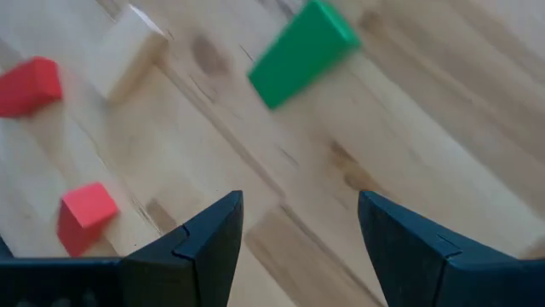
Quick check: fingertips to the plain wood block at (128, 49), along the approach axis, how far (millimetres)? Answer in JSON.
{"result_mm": 101}

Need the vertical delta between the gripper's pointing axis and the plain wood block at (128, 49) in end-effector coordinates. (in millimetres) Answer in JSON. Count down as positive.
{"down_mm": -56}

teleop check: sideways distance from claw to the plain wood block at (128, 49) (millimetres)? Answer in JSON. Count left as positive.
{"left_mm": 111}

